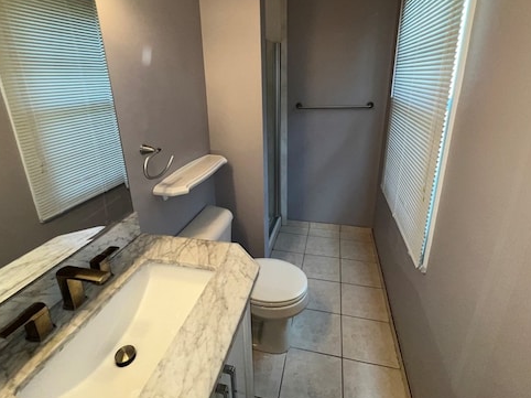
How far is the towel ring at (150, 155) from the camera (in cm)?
120.9
